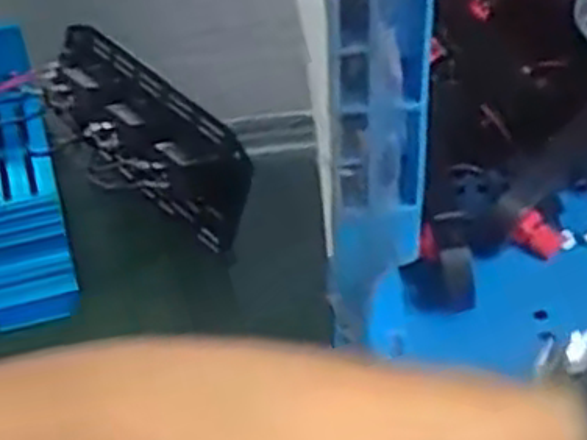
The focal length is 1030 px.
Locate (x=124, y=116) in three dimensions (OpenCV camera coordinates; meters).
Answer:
(-0.102, -0.062, 0.609)

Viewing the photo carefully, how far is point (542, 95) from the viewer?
0.633 metres

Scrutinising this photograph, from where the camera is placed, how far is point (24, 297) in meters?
0.579

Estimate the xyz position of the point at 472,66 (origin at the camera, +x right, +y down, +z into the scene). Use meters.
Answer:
(0.104, -0.090, 0.598)

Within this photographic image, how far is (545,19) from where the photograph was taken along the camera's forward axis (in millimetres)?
624

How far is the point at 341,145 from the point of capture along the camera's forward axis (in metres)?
0.373

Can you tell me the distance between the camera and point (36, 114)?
0.627 m

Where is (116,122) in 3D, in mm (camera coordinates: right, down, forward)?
(-106, -58, 606)

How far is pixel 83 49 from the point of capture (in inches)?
26.17

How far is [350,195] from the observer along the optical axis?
392mm

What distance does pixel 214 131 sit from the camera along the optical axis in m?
0.580

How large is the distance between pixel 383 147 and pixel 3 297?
0.286 m

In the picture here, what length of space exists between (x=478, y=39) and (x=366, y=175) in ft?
0.803

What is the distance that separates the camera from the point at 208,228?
2.014ft
